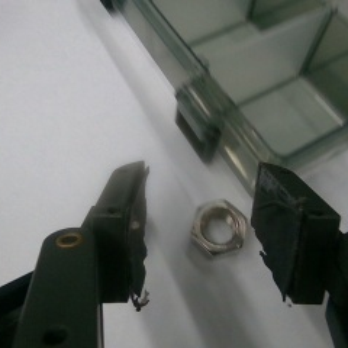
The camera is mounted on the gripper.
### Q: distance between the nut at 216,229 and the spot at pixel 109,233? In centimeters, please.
approximately 7 centimeters

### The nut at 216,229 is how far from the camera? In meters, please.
approximately 0.13 meters

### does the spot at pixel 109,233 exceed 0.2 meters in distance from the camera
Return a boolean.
false

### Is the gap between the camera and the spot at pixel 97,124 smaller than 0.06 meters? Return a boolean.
false

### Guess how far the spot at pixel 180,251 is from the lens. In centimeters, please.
approximately 13 centimeters

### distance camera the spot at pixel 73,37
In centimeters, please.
approximately 19 centimeters

